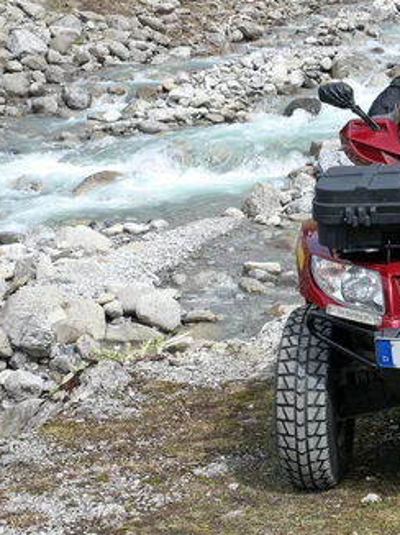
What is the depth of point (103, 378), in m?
7.863
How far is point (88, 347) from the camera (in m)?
10.668
